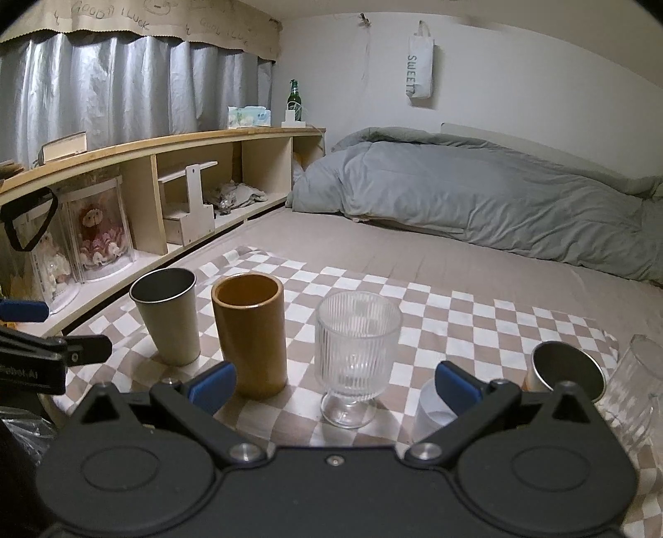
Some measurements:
The brown cup at (240,325) has a width of 2.6 in.
Seen from the camera, the brown cup at (240,325) lies at a depth of 10.4 in.
